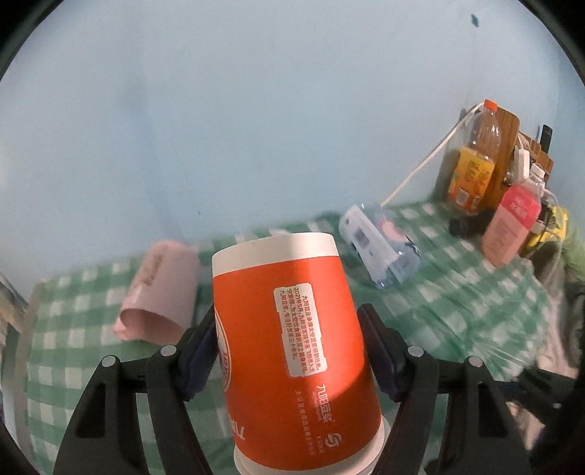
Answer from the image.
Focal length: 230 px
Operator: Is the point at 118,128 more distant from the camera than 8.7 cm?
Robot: Yes
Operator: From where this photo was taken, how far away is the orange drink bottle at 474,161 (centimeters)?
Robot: Around 31.0 cm
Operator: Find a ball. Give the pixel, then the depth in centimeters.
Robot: The camera can't see the ball from here.
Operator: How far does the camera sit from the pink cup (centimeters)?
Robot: Around 17.4 cm
